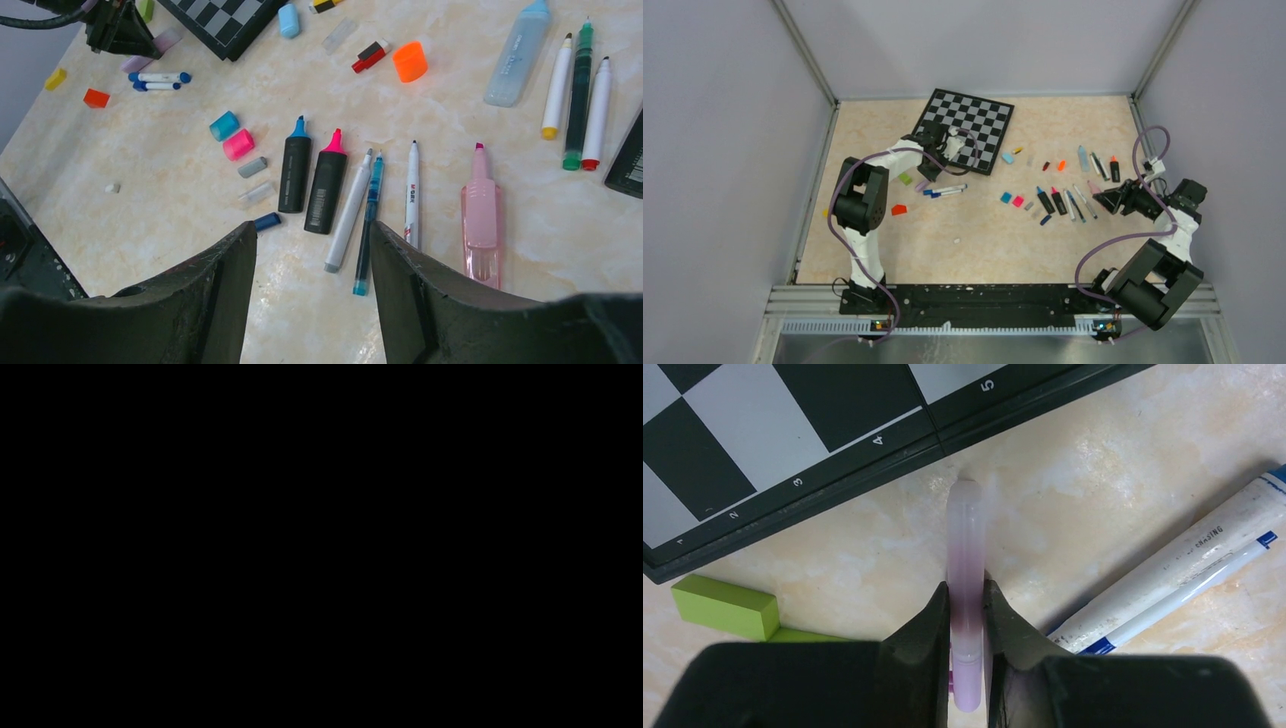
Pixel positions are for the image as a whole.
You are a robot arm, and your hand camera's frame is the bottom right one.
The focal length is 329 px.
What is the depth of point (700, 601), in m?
0.171
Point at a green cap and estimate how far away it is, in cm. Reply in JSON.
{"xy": [723, 605], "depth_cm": 17.0}
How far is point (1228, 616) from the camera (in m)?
0.139
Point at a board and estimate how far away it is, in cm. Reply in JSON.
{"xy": [794, 425], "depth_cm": 10.3}
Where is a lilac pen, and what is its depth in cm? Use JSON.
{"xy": [966, 537], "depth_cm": 11.4}
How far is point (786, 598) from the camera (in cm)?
17.7
